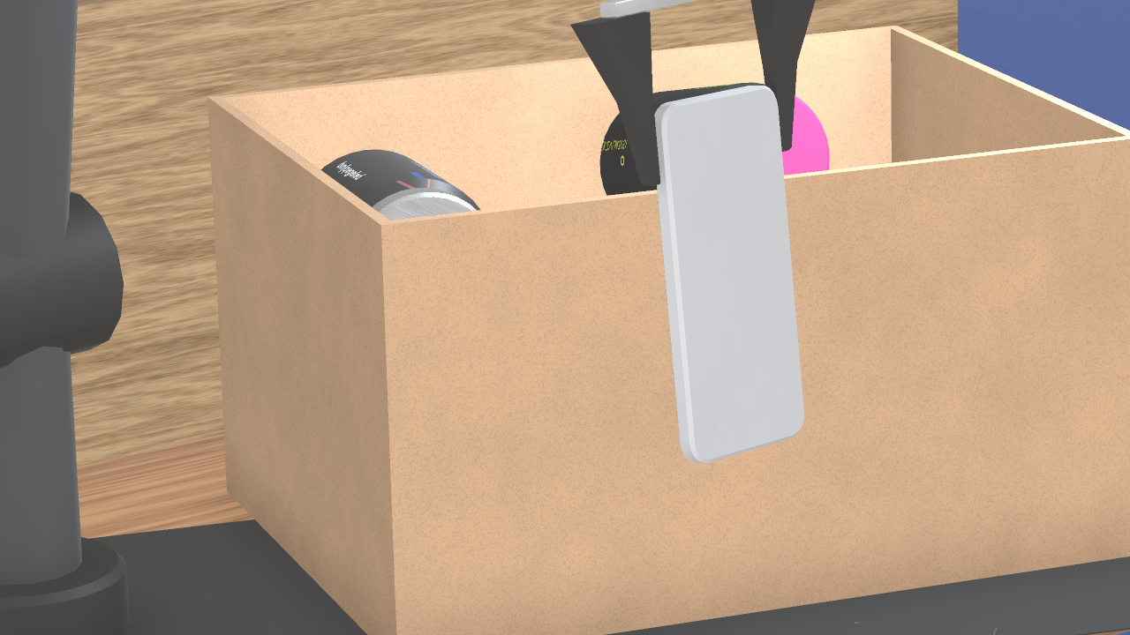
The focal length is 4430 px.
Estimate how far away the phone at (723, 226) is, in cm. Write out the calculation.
Actual size: about 14.3 cm
Edge pixels: (712, 93), (743, 451)
Size in the image = sqrt((743 - 712)^2 + (451 - 93)^2) = 359 px
Distance from the camera = focal length * actual size / size in the image = 4430 * 14.3 / 359 = 176.5 cm
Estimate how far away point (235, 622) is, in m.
2.208
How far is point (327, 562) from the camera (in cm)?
224.0
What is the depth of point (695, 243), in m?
1.736
